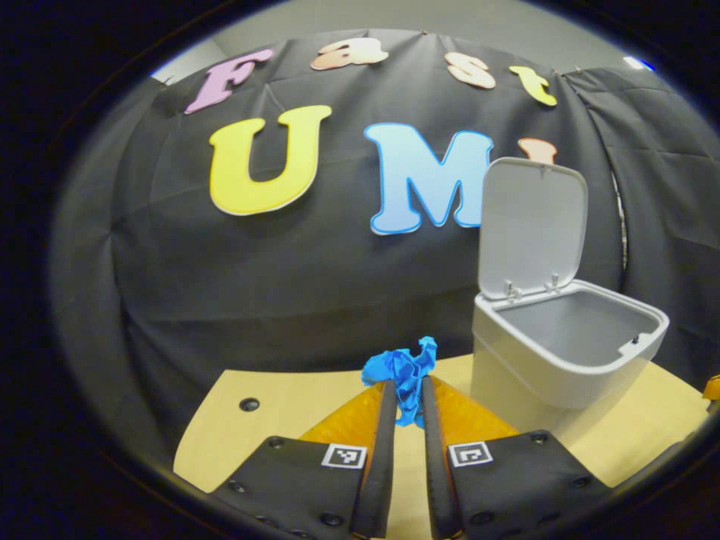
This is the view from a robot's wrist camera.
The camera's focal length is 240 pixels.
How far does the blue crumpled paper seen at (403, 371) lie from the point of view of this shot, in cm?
The camera is 13.5 centimetres from the blue crumpled paper seen at (403, 371).
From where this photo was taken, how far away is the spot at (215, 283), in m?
Close to 0.563 metres.
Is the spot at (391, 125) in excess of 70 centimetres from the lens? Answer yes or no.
No
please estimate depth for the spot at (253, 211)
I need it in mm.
Looks like 534 millimetres.
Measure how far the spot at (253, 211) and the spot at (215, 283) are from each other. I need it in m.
It comes to 0.236 metres.
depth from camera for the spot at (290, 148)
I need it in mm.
Its depth is about 507 millimetres.
